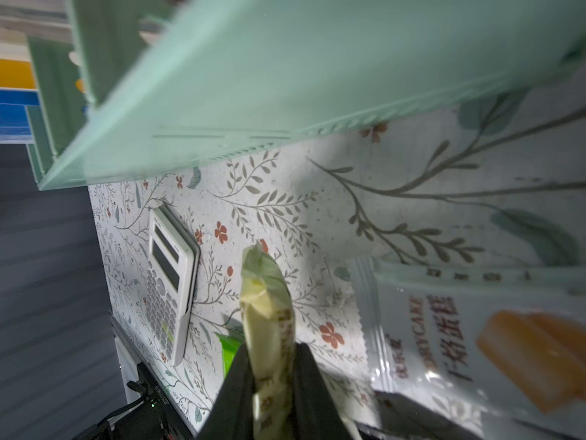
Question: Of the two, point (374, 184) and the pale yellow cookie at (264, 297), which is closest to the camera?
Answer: pale yellow cookie at (264, 297)

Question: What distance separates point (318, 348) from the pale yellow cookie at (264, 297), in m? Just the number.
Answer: 0.085

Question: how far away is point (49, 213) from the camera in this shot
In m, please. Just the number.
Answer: 0.467

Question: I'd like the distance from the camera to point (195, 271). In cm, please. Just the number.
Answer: 22.2

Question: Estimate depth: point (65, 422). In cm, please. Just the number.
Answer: 56.0

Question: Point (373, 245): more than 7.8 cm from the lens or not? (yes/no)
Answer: yes

